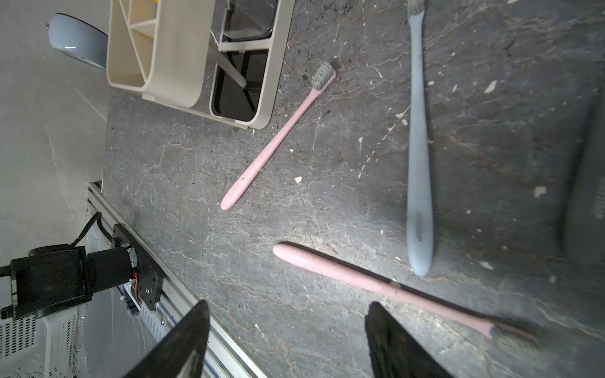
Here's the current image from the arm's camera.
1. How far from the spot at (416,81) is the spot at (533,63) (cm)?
approx. 5.6cm
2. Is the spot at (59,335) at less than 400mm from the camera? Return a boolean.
false
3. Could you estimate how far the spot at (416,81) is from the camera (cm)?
approx. 14.7cm
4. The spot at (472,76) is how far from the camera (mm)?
approx. 132mm
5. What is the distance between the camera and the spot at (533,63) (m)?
approx. 0.118m
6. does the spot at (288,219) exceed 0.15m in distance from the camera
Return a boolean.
true
